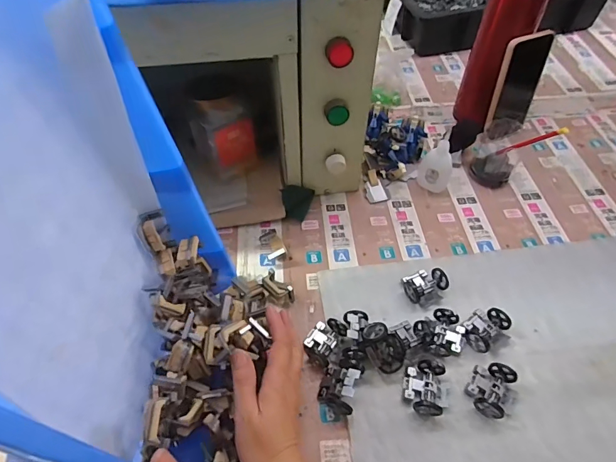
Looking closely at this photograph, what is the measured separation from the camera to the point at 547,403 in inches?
15.87

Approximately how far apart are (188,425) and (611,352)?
17.47 inches

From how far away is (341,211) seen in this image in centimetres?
57.0

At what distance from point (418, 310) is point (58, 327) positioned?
14.11 inches

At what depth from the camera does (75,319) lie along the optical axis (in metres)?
0.291

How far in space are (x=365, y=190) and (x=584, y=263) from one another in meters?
0.295

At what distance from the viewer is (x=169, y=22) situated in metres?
0.391

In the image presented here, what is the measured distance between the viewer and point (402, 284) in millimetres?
486

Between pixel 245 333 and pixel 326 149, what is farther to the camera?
pixel 326 149

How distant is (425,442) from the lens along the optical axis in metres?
0.381

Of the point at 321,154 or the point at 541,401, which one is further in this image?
the point at 321,154

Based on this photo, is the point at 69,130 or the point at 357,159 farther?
the point at 357,159

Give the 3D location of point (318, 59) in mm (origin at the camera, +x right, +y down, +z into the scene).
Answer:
(12, -186, 434)

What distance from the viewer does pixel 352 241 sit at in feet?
1.750

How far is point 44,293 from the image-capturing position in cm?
26.6

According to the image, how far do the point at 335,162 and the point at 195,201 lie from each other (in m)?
0.209

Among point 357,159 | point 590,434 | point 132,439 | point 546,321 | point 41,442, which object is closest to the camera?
point 41,442

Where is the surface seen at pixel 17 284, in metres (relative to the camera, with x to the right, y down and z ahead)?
(-0.178, 0.033, 0.246)

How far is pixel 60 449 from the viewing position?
0.637ft

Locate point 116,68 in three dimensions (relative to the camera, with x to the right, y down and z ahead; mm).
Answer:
(-135, -115, 282)

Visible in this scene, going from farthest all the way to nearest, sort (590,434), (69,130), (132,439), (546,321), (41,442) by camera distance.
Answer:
(546,321) > (590,434) > (132,439) > (69,130) > (41,442)

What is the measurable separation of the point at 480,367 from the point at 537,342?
8.3 cm

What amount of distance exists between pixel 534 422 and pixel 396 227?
0.880 ft
